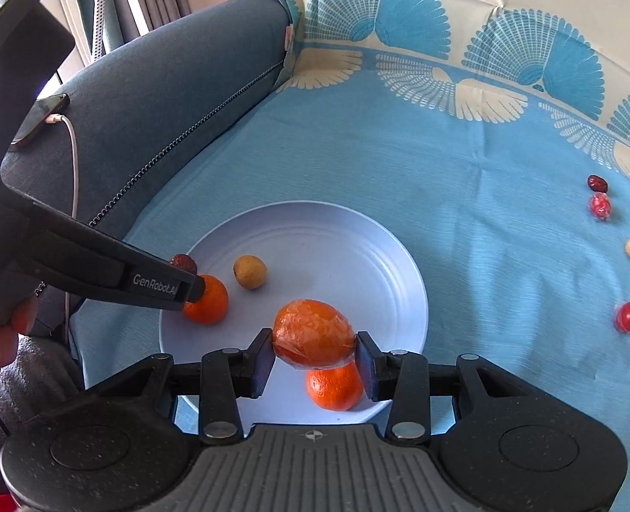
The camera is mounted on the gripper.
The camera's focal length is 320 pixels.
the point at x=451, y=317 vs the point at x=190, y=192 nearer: the point at x=451, y=317
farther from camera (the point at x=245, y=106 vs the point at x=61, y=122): the point at x=245, y=106
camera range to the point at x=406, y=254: 23.5 cm
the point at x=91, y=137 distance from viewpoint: 24.2 cm
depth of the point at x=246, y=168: 34.5 cm
